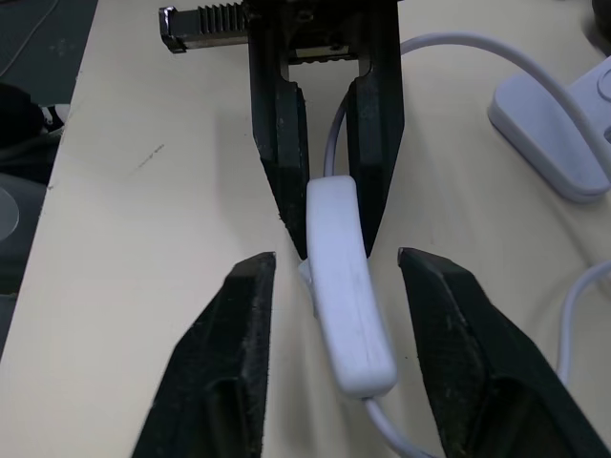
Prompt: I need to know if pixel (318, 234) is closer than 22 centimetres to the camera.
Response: yes

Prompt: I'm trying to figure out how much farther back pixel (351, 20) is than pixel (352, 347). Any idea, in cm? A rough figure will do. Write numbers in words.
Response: three centimetres

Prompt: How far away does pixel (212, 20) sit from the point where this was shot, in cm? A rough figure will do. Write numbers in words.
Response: thirteen centimetres

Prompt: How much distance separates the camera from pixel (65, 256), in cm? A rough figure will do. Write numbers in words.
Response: fifteen centimetres

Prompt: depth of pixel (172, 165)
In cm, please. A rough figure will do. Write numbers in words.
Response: seventeen centimetres

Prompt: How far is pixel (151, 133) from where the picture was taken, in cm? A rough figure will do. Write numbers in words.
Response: eighteen centimetres

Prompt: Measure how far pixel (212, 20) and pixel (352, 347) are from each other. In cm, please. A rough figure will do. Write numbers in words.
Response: eleven centimetres

